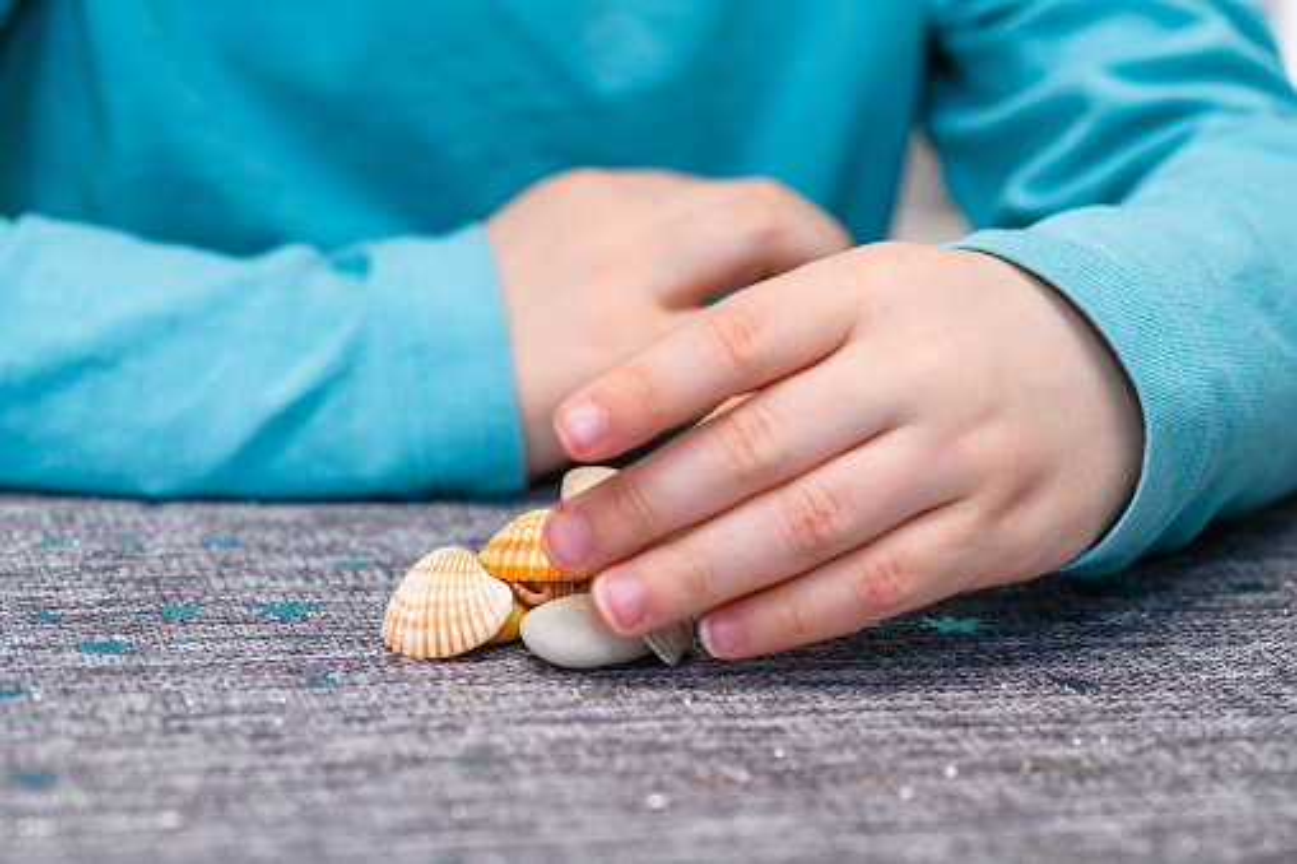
**Give your best guess for how wide the orange striped seashell at (444, 607) is.
A: 4.1cm
B: 2.4cm**
B

**Let me know the depth of the pile of shell at (513, 602).
A: 21.7cm
B: 58.5cm
C: 35.6cm
D: 95.9cm**
C

**How far back from the lens is the seashell at (577, 635)?
A: 18.5cm
B: 34.3cm**
B

